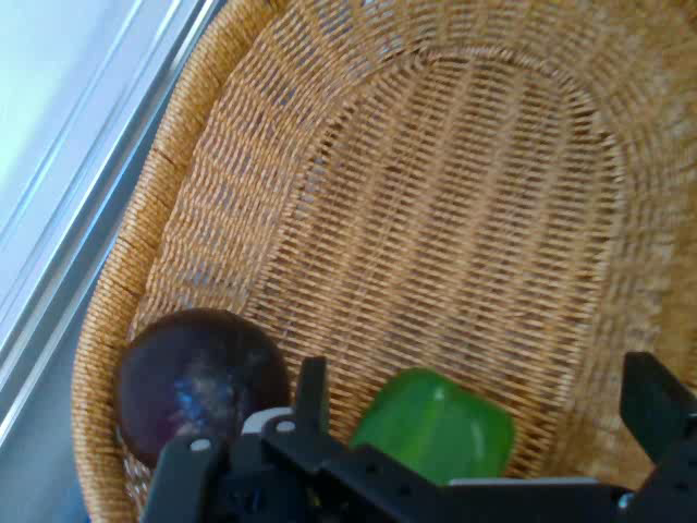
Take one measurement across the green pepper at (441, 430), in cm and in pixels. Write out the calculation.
Physical size ≈ 5.9 cm
Edge pixels: (373, 400), (509, 460)
Apparent size = √((509 - 373)² + (460 - 400)²) = 149 px
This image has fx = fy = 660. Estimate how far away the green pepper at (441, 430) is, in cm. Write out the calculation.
Distance from the camera = focal length × physical size / apparent size = 660 × 5.9 / 149 = 26.1 cm
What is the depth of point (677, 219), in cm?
29.8
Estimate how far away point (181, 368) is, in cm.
28.7
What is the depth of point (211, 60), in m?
0.331
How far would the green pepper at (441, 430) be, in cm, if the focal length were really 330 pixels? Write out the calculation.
Distance from the camera = focal length × physical size / apparent size = 330 × 5.9 / 149 = 13.1 cm
